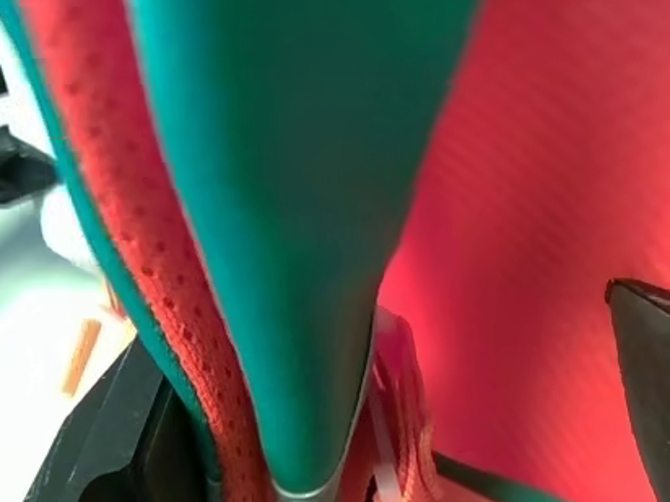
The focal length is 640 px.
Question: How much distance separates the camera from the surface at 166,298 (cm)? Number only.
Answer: 7.5

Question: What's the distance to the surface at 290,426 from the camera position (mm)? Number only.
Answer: 87

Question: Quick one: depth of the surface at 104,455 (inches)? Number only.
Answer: 3.0

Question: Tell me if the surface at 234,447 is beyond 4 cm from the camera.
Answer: Yep.

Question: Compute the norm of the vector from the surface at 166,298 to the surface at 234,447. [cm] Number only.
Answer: 2.7

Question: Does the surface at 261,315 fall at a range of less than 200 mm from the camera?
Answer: Yep.

